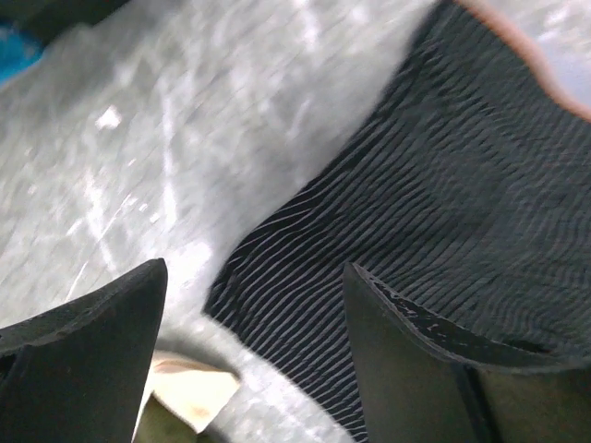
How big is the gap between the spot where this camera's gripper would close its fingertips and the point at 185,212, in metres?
0.098

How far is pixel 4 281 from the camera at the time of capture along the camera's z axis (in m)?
0.231

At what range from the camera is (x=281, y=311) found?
0.778 ft

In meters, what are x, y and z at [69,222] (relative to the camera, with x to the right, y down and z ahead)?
(-0.135, 0.001, 0.228)

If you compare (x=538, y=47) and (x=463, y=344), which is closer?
(x=463, y=344)

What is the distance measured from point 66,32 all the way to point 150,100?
0.191 ft

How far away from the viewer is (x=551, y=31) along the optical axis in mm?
225

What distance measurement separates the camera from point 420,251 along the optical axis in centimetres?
23.0

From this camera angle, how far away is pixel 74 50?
0.707 ft

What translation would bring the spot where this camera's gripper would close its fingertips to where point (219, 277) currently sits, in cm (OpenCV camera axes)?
(-3.0, 1.5, 8.8)

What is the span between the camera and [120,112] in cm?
22.1

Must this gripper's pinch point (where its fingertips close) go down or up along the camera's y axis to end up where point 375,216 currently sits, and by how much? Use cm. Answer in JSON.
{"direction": "up", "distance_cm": 2.1}

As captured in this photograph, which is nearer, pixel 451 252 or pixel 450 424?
pixel 450 424

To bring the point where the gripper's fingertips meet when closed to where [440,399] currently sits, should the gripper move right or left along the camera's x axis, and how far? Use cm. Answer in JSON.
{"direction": "right", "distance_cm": 3.9}

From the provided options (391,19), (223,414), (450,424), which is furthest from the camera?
(223,414)

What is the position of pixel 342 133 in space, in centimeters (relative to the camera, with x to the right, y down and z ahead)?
(2.6, -5.0, 22.8)

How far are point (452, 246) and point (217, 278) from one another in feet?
0.445

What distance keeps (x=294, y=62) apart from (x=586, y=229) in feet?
0.613

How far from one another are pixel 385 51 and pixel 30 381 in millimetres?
221

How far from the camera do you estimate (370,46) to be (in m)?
0.222

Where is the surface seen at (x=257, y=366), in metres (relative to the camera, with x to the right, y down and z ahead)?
(-0.024, 0.090, 0.245)

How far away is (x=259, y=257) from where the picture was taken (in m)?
0.234

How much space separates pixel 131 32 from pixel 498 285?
0.250 meters

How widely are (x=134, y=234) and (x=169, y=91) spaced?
8.5 cm

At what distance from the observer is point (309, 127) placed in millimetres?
227

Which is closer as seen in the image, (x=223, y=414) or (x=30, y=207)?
(x=30, y=207)

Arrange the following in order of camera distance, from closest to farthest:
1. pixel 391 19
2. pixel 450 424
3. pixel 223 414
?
pixel 450 424
pixel 391 19
pixel 223 414
